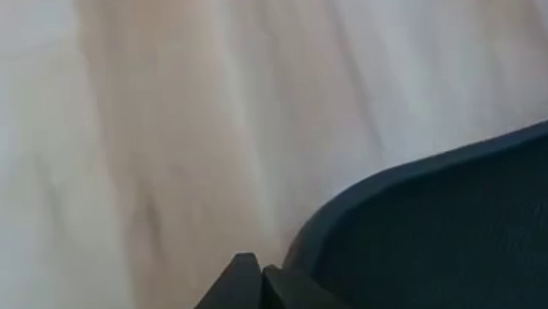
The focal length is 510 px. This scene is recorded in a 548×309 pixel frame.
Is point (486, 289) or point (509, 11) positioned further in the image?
point (509, 11)

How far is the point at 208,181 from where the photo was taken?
0.473ft

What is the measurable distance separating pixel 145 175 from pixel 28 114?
0.04 m

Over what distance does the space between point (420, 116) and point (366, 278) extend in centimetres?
4.9

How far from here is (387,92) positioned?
5.95 inches

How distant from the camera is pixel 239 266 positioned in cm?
9.7

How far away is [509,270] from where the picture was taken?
134 mm

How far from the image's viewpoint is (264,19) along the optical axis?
156 millimetres

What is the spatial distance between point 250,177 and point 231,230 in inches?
0.63

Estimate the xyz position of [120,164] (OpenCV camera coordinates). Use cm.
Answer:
(-4.5, 0.3, 14.5)

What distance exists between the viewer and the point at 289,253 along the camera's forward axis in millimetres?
139

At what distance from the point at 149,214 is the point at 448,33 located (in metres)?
0.10

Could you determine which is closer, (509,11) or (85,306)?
(85,306)

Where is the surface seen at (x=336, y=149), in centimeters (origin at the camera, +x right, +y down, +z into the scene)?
(1.7, -0.1, 14.7)

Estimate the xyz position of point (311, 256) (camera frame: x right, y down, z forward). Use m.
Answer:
(0.009, 0.027, 0.134)

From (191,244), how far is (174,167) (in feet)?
0.07

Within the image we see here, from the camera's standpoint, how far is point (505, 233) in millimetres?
137

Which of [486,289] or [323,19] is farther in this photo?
[323,19]

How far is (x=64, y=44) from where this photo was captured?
154mm

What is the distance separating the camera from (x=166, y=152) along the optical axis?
0.15 metres
